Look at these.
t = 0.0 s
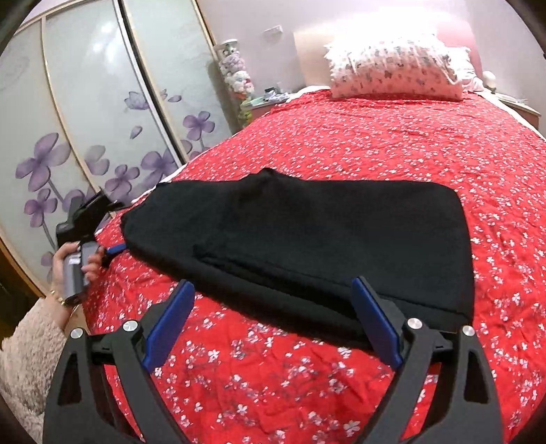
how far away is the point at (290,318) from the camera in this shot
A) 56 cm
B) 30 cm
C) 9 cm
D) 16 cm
D
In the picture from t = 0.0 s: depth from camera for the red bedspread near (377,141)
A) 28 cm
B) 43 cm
B
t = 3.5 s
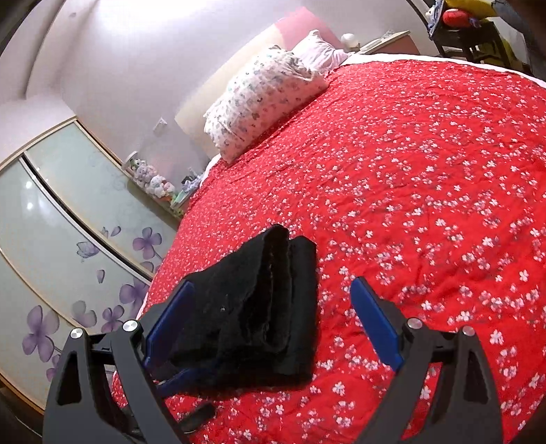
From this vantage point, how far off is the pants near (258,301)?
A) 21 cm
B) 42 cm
A
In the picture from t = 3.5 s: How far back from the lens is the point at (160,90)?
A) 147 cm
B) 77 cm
A
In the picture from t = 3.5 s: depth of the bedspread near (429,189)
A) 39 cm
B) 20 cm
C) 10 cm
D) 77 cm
B
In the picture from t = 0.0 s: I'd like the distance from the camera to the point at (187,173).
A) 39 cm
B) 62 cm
B
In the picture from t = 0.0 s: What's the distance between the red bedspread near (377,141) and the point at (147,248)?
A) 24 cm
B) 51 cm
B
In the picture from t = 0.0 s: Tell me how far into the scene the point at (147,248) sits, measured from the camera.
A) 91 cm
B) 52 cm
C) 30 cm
C
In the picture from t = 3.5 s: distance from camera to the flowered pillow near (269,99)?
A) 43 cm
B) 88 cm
B
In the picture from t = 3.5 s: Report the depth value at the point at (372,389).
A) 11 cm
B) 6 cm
A
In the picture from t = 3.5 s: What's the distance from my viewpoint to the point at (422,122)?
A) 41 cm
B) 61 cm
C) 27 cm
C
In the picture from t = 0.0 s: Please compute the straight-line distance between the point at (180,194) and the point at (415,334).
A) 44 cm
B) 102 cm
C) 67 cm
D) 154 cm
A
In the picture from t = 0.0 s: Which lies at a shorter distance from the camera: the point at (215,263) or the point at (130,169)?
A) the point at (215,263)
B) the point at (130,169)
A
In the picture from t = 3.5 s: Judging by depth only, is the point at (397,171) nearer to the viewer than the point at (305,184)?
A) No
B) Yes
B
